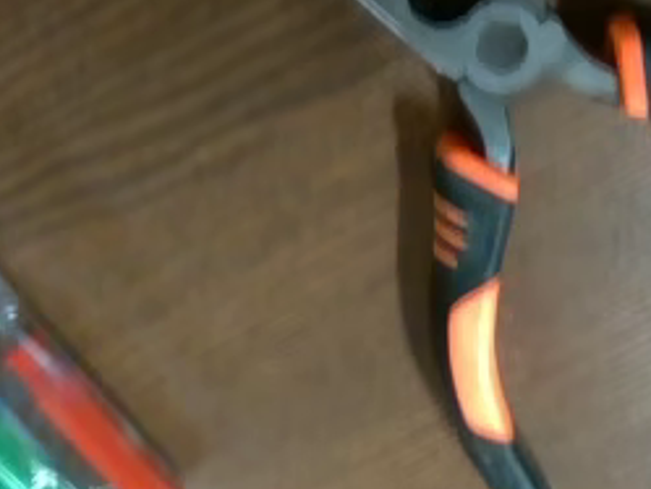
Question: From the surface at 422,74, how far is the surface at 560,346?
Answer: 69 mm

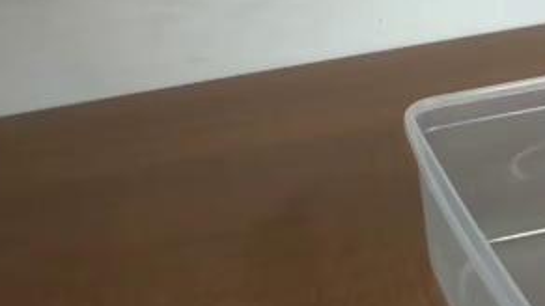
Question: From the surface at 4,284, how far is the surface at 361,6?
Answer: 408 mm

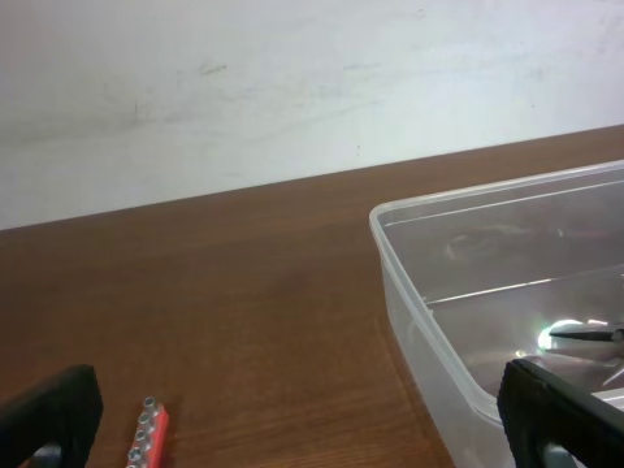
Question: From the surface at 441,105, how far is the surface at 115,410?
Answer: 551 mm

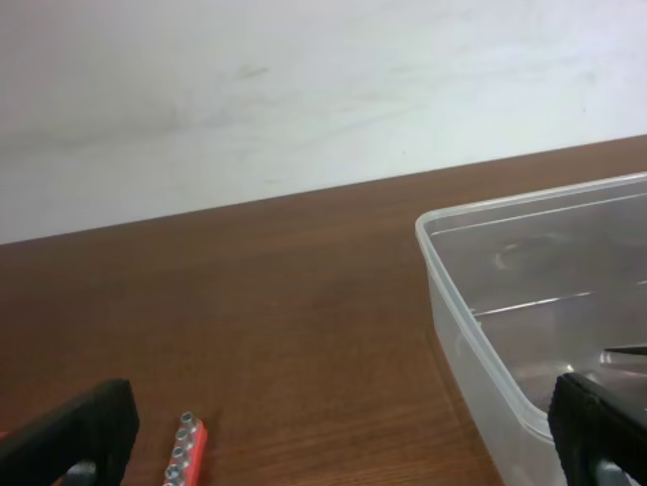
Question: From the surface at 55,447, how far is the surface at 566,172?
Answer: 621 mm

